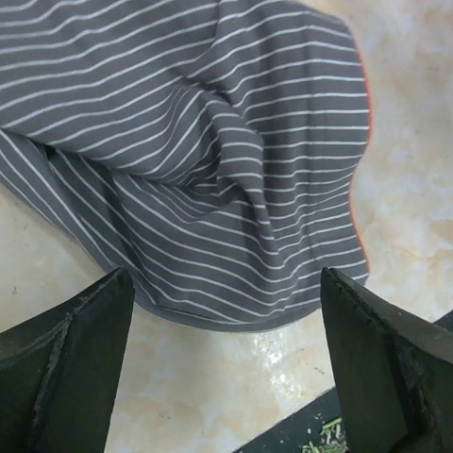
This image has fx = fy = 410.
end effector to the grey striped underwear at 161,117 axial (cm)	6.6
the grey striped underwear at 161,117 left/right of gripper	left
